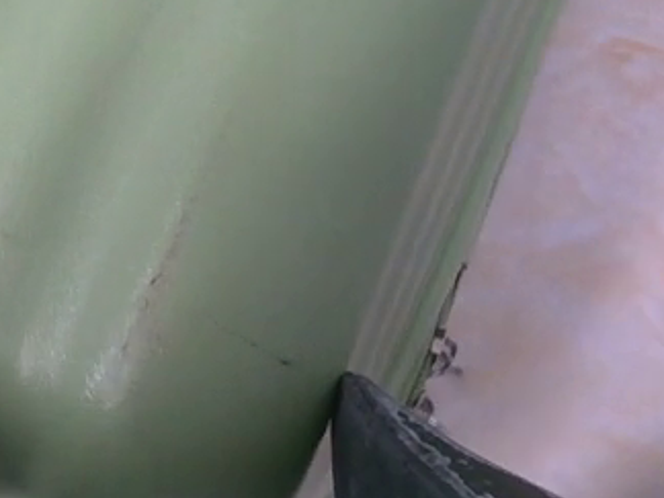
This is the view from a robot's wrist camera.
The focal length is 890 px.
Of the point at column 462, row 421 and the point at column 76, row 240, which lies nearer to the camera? the point at column 76, row 240
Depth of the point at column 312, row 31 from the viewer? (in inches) approx. 5.7 in
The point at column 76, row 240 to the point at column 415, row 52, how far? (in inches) approx. 2.5 in
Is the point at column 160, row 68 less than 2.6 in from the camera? no
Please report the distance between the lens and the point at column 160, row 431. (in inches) approx. 5.2 in
